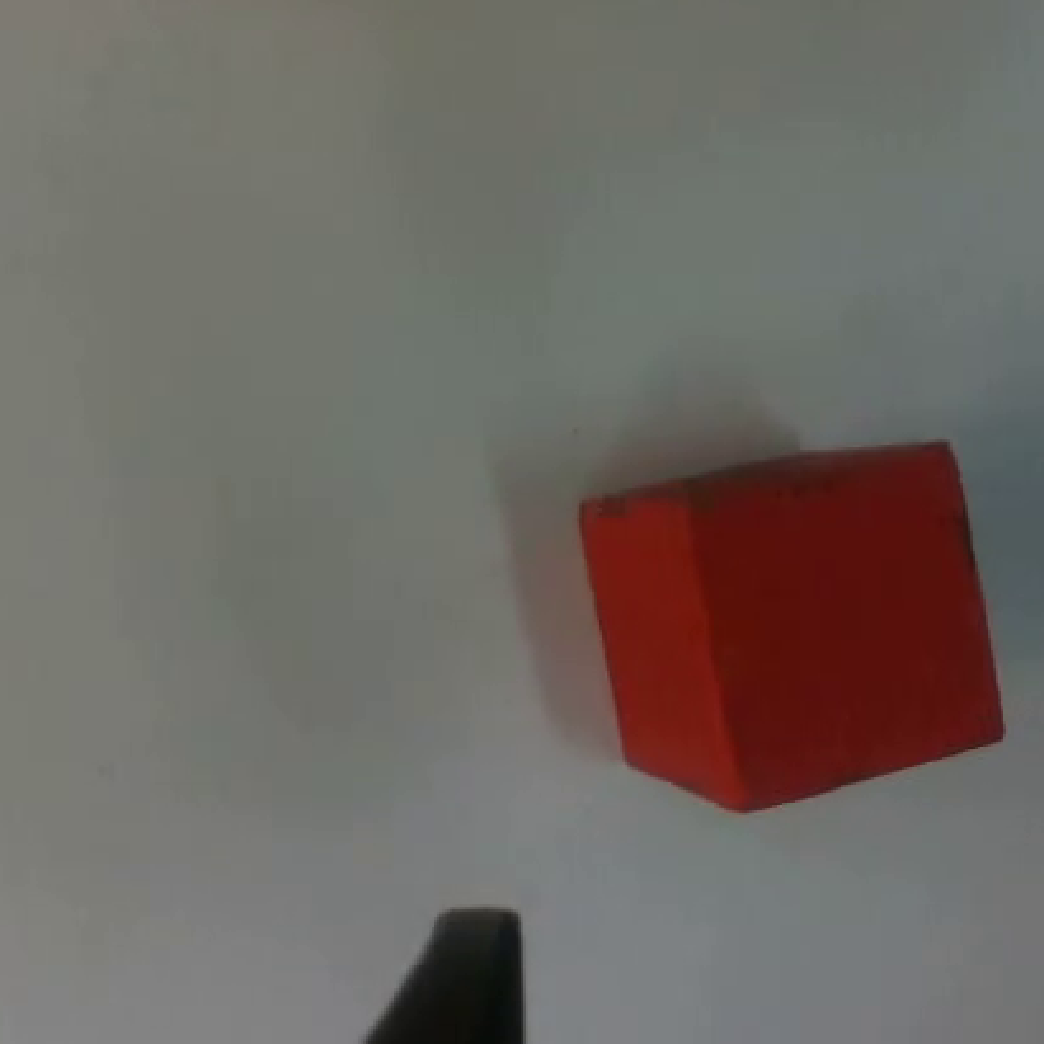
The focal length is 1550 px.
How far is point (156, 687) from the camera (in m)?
0.259
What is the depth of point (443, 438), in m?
0.274
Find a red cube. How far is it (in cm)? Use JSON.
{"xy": [796, 636], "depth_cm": 24.1}
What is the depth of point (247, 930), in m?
0.264
